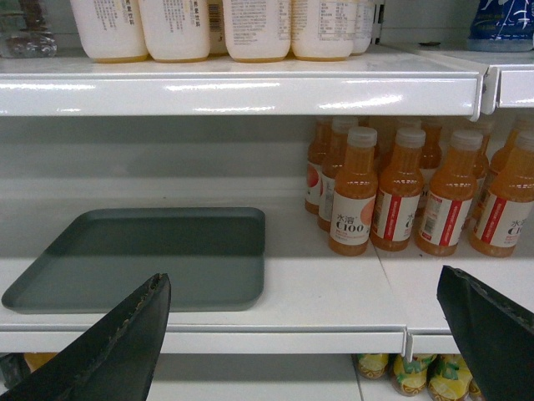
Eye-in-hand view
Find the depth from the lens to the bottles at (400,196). 19.4 in
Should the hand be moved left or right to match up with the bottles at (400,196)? right
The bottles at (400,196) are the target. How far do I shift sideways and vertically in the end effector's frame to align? right by 6.9 in, down by 6.5 in
